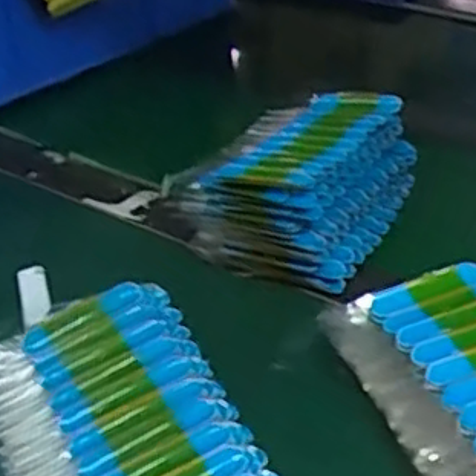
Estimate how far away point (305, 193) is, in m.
0.55
